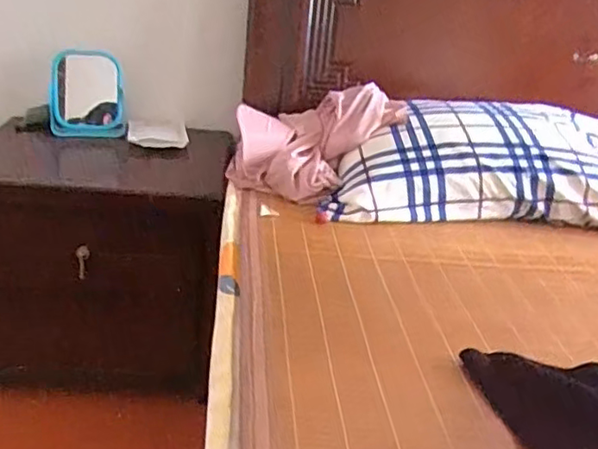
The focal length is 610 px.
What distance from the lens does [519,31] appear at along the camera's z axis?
1.492 meters

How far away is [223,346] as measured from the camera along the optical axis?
28.34 inches

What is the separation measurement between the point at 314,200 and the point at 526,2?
2.511ft

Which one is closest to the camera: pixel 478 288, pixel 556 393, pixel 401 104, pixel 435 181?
pixel 556 393

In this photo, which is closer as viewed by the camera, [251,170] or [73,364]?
[251,170]

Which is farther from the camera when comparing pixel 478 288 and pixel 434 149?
pixel 434 149

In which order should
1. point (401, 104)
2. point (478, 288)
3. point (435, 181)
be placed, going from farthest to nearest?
point (401, 104) → point (435, 181) → point (478, 288)

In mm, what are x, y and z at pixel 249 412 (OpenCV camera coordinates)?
(-49, 187, 602)

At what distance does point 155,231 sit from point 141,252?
5.4cm

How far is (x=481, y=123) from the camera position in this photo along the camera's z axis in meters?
1.150

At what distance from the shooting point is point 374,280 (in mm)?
879

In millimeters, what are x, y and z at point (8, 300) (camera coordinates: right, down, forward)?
(-565, 148, 1148)

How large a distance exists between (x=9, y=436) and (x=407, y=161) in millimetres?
1107

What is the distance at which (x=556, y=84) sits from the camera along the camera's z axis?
1.594 meters

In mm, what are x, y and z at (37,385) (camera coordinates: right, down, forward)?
(-552, 340, 1250)

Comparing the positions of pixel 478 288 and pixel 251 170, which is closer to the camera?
pixel 478 288

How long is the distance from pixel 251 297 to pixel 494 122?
2.025ft

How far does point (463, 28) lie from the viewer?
148.0 cm

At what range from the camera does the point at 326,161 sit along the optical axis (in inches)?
44.01

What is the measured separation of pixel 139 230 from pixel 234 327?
426mm

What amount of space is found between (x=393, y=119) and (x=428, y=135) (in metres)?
0.079

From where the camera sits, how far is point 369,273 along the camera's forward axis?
2.936 feet

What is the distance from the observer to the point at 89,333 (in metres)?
1.195
